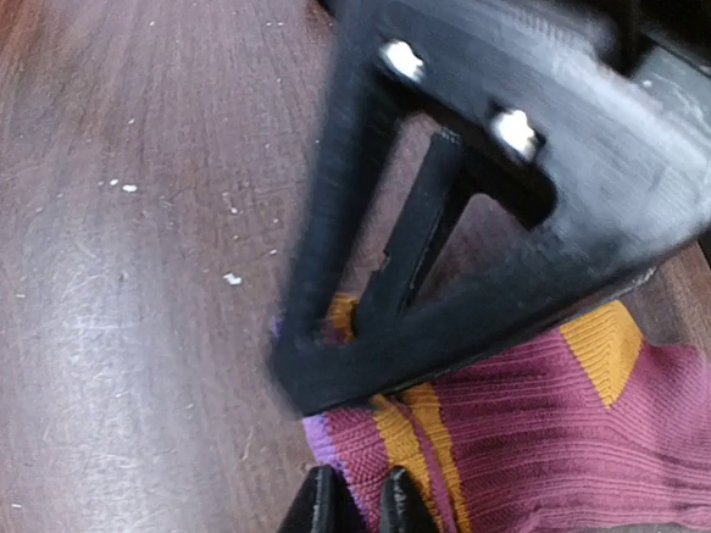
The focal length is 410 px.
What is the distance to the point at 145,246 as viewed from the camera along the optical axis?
0.117 metres

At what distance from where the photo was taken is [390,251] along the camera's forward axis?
0.349 feet

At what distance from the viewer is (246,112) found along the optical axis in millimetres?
146

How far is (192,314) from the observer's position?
4.40 inches

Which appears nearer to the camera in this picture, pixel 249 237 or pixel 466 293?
pixel 466 293

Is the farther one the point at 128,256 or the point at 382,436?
the point at 128,256

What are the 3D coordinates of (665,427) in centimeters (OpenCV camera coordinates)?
(12.1, 6.3, 12.2)

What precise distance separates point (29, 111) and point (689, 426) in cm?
30.5

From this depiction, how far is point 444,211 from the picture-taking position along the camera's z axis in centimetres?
10.0

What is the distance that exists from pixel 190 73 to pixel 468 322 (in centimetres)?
15.5

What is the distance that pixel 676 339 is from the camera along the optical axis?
0.144m

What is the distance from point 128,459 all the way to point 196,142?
10.7 centimetres

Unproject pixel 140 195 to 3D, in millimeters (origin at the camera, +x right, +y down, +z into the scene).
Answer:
(-71, -23, 124)

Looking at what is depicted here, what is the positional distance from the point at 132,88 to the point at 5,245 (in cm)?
8.0

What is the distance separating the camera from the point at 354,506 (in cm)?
8.6

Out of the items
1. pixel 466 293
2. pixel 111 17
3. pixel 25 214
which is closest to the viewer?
pixel 466 293

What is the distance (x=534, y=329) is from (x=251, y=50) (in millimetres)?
167

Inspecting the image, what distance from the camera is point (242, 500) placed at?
9.4cm

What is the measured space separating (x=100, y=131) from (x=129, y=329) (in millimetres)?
81

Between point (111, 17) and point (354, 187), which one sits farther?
point (111, 17)

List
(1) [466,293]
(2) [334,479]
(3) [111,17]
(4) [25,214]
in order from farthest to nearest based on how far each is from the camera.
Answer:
(3) [111,17] > (4) [25,214] > (2) [334,479] > (1) [466,293]

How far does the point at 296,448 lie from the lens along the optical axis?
103 millimetres

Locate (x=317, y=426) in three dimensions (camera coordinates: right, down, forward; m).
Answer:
(-0.009, 0.037, 0.091)
